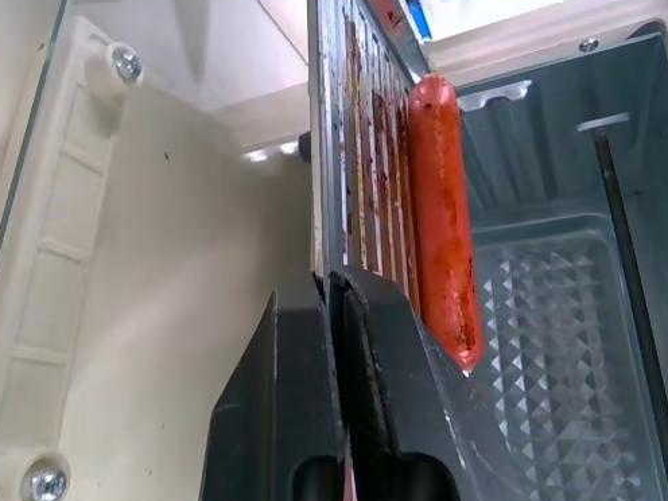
Range to the spot at pixel 318,152?

Estimated at 97mm.

From where the camera is, is the spot at pixel 575,493 the more distant one compared to the spot at pixel 57,103? True or false?

True

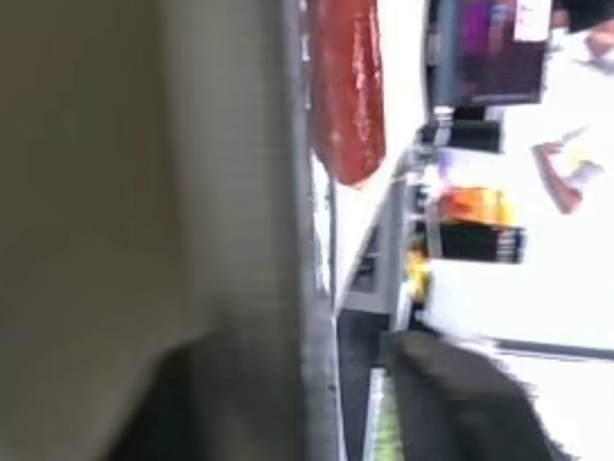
Range to the spot at pixel 267,16?

Estimated at 70mm.

